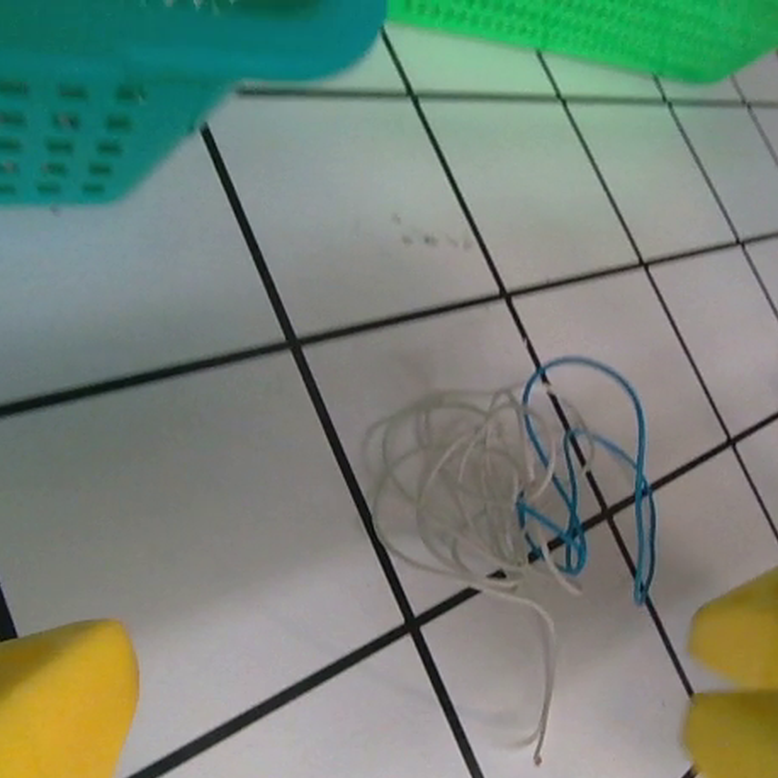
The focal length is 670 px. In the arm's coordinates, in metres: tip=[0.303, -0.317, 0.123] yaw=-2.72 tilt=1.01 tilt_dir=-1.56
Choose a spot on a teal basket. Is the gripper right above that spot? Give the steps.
Teal basket: pixel (50, 121)
Where the gripper would land: (237, 683)
Offset right in the image: about -0.073 m
Offset up in the image: about 0.108 m
Image right, in the arm's axes = (cos(yaw), sin(yaw)) = (cos(-2.72), sin(-2.72)) = (-0.912, -0.409)
Image up, in the arm's axes = (-sin(yaw), cos(yaw)) = (0.409, -0.912)
Move = offset right * image right + offset up * image up = -0.073 * (-0.912, -0.409) + 0.108 * (0.409, -0.912) = (0.111, -0.069) m
Target = tip + move = (0.303, -0.317) + (0.111, -0.069) = (0.414, -0.386) m
Length of the move = sqrt(0.111^2 + (-0.069)^2) = 0.131 m
Lined up (within 0.02 m)? 0.131 >= 0.02, so no
